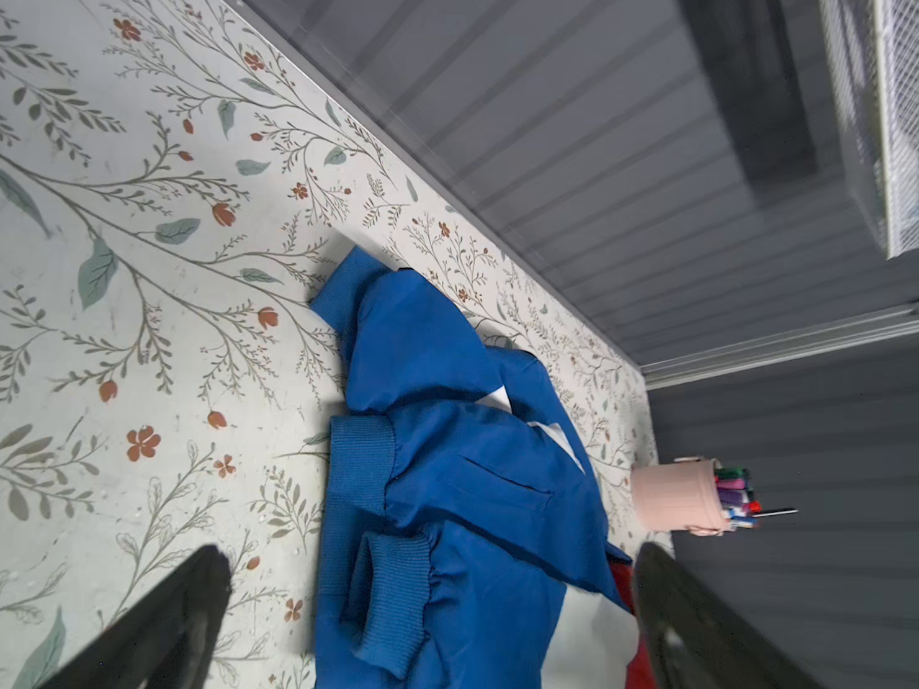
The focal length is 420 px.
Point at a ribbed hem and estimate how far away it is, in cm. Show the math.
Position in the image: (391, 574)
Edges: (348, 600), (424, 608)
Size in the image = sqrt((424 - 348)**2 + (608 - 600)**2) = 76 px
Real size ~ 4.8 cm
Distance = focal length * real size / size in the image = 420 * 4.8 / 76 = 26.5 cm
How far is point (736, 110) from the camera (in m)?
0.436
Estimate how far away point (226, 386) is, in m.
0.265
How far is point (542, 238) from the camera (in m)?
0.619
